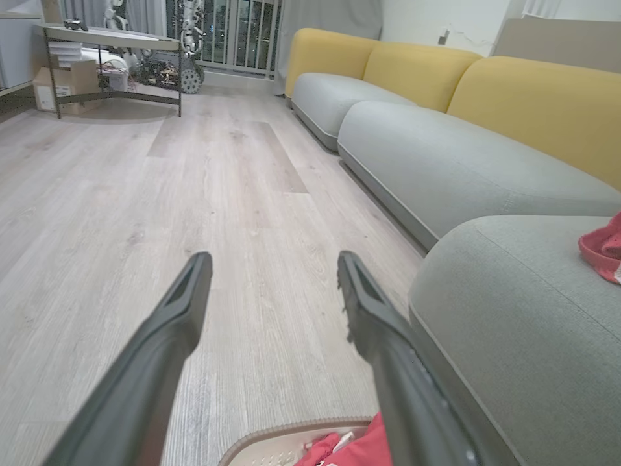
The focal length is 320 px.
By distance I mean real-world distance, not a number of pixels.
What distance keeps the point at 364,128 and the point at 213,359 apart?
1259 millimetres

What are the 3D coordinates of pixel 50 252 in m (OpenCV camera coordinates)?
(-0.703, 0.055, 0.794)

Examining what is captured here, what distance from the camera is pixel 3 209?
91.2cm

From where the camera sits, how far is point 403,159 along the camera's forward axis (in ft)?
4.014

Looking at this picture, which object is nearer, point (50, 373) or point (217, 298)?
point (50, 373)

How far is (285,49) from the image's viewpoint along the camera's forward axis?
342.3 cm

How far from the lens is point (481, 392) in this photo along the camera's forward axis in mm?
531

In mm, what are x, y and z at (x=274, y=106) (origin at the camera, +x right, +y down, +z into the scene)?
(-338, -1173, 2889)

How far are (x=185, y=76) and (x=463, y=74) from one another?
7.665 feet

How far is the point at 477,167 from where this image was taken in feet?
3.127

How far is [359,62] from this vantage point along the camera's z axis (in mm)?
2820

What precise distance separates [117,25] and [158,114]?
1.344 m

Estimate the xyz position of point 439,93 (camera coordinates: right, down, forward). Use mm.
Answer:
(768, -833, 1925)

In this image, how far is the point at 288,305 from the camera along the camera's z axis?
799 millimetres

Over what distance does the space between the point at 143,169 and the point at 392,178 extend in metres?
1.050

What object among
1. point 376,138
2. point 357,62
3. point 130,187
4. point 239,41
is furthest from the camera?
point 239,41

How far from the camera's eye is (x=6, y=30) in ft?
4.494

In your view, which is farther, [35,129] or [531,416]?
[35,129]

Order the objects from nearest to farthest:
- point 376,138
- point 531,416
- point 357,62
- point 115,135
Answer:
1. point 531,416
2. point 376,138
3. point 115,135
4. point 357,62

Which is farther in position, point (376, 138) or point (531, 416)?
point (376, 138)

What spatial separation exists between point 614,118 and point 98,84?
2692mm

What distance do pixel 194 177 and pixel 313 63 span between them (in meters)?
1.983

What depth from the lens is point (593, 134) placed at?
1143 millimetres
